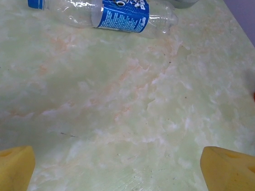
Lining up the fingers on the blue-labelled bottle at (106, 11) means moving them 0.7 inches to the left and 1.8 inches up.
Relative to the camera, the blue-labelled bottle at (106, 11) sits at a depth of 9.9 inches.
